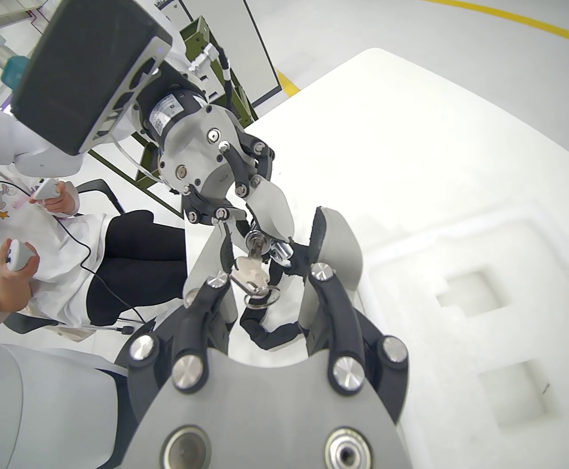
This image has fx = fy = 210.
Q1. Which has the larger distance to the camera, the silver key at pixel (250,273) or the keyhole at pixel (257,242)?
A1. The keyhole

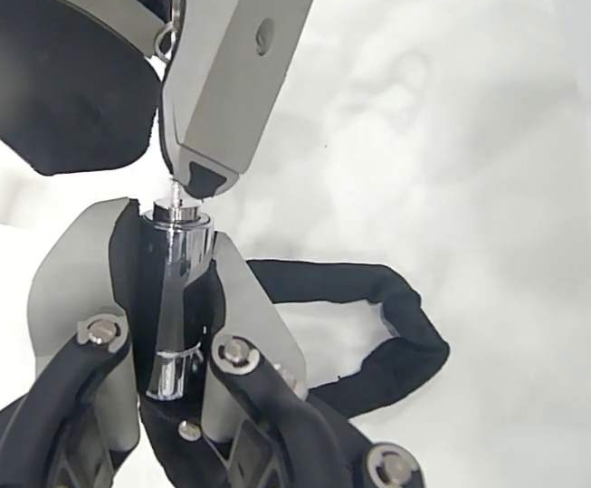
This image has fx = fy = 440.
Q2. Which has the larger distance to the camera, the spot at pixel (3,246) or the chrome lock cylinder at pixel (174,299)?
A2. The spot at pixel (3,246)

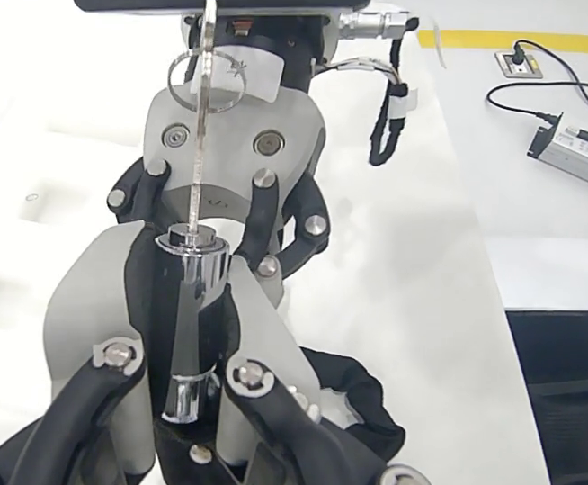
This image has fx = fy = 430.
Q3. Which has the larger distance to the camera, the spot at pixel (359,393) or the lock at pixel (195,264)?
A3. The spot at pixel (359,393)

